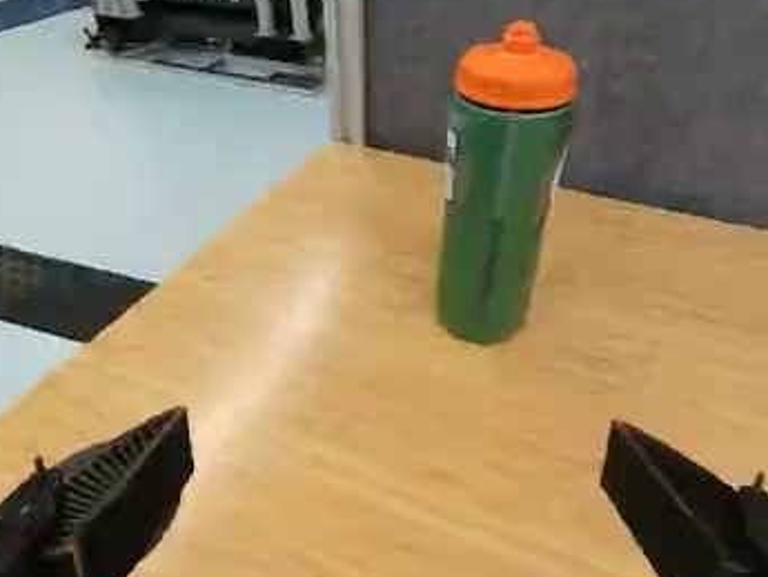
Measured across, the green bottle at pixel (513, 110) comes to 7 cm.
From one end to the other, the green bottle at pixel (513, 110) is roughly 22 cm.
